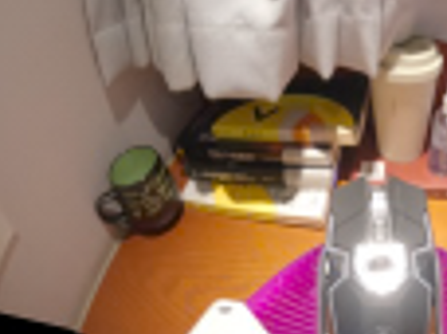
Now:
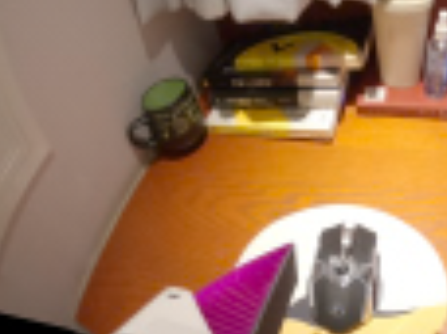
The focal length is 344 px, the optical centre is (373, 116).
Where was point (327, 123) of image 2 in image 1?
[318, 209]
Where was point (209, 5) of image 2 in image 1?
[175, 74]
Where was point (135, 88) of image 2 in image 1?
[102, 157]
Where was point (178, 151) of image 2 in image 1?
[152, 229]
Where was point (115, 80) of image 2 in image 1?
[79, 149]
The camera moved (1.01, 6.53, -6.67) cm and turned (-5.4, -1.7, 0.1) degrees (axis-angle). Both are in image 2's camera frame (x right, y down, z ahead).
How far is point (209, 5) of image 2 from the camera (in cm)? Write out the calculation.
Same point in image 1: (175, 74)
Lens distortion: too large to triangulate
Estimated depth ≈ 37.6 cm
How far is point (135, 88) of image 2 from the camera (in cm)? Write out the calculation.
Same point in image 1: (102, 157)
Lens distortion: too large to triangulate
Estimated depth ≈ 43.4 cm
